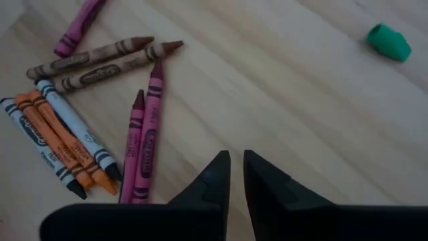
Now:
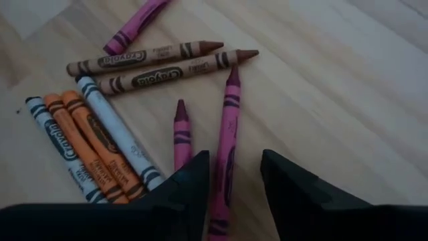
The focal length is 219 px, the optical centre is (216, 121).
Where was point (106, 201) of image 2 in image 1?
[71, 175]
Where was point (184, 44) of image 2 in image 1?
[119, 42]
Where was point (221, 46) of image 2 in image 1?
[152, 40]
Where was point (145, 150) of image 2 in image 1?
[99, 135]
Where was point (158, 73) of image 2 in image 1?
[100, 71]
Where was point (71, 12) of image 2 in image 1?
[25, 17]
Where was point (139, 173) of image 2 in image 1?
[92, 155]
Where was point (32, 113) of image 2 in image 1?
[7, 111]
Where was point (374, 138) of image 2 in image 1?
[279, 111]
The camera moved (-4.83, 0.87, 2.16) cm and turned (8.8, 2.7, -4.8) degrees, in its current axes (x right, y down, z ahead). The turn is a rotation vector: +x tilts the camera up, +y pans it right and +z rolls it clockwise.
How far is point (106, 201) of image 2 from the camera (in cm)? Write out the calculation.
In image 1: (71, 175)
Lens distortion: small
With the camera's turn undone = (71, 175) rotated by (-8.8, -2.7, 4.8) degrees = (42, 201)
Shift in x = 42 − 106 = -64 px
Pixels from centre = 42 − 216 = -174 px
Depth = (focal length × move right − pixels from centre × move ahead) / shift = (219 × (-4.83) − (-174) × 2.16) / (-64) = (-1057.77 − (-375.84)) / (-64) = -681.93 / (-64) = 10.7 cm
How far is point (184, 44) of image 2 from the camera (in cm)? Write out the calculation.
In image 1: (119, 42)
Lens distortion: small
With the camera's turn undone = (119, 42) rotated by (-8.8, -2.7, 4.8) degrees = (117, 69)
Shift in x = 117 − 184 = -67 px
Pixels from centre = 117 − 216 = -99 px
Depth = (focal length × move right − pixels from centre × move ahead) / shift = (219 × (-4.83) − (-99) × 2.16) / (-67) = (-1057.77 − (-213.84)) / (-67) = -843.93 / (-67) = 12.6 cm
